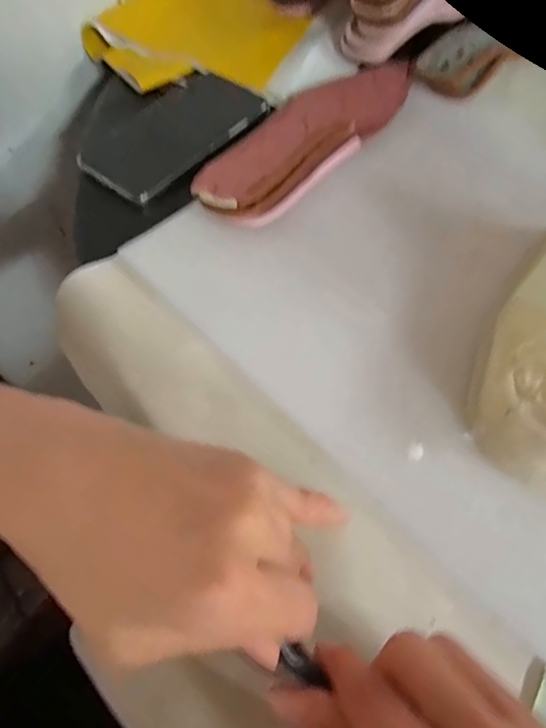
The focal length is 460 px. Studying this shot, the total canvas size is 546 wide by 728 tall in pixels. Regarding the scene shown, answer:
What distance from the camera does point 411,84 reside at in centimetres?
43.6

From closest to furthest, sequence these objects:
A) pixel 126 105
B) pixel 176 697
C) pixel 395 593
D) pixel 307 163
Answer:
pixel 395 593, pixel 176 697, pixel 307 163, pixel 126 105

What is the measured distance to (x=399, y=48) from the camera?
18.33 inches

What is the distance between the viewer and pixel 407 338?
0.311 meters

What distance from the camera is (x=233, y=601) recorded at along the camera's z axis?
12.9 centimetres

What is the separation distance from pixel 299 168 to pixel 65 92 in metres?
0.317

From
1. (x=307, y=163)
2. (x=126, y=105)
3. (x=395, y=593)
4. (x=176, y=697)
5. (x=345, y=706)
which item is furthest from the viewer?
(x=126, y=105)

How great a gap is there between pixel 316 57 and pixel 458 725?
1.735ft

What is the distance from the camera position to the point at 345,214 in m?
0.349

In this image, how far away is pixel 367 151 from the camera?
14.91 inches

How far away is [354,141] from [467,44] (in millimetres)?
176

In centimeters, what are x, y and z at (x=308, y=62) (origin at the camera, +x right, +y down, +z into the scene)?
(3.5, -30.0, 45.8)

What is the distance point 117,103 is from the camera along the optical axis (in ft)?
1.445

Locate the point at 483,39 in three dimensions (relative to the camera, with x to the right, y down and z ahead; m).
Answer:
(0.203, -0.314, 0.444)

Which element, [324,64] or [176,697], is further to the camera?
[324,64]

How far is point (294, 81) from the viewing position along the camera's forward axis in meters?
0.447

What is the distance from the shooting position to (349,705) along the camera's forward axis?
15.7 centimetres

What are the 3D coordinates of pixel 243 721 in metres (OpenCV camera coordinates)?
(-0.020, 0.240, 0.308)

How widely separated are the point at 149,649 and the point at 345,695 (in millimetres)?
71

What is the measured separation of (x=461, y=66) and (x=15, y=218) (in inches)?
19.61

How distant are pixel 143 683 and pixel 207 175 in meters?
0.366

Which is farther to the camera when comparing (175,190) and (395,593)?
(175,190)

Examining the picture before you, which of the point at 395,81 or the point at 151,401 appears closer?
the point at 151,401
